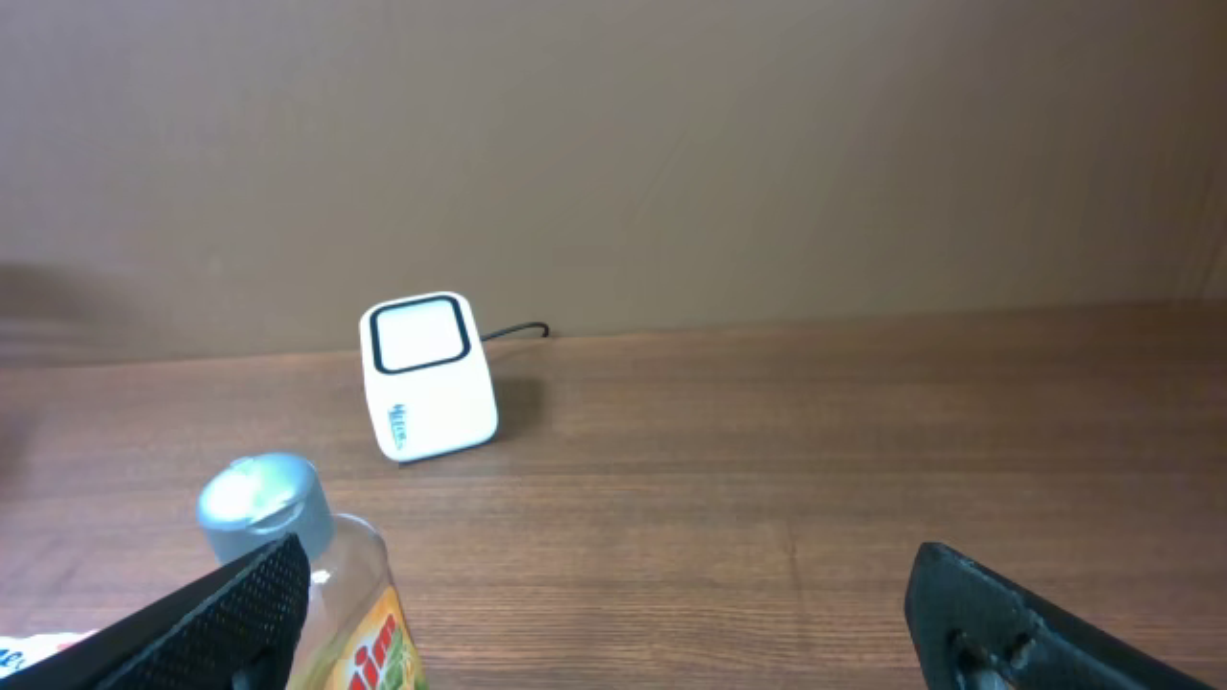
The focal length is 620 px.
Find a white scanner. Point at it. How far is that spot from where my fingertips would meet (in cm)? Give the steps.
Where the fingertips would meet: pixel (605, 572), depth ≈ 9.5 cm
White scanner: pixel (432, 409), depth ≈ 45.0 cm
Ahead = object depth - fingertip depth = 45.0 - 9.5 = 35.5 cm
Right of the fingertips ≈ -12.6 cm
Down from the fingertips ≈ 1.2 cm
Distance = √(ahead² + right² + down²) = √(35.5² + (-12.6)² + 1.2²) = 37.7 cm
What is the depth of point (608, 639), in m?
0.307
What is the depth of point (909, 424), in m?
0.445
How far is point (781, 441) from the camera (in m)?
0.440
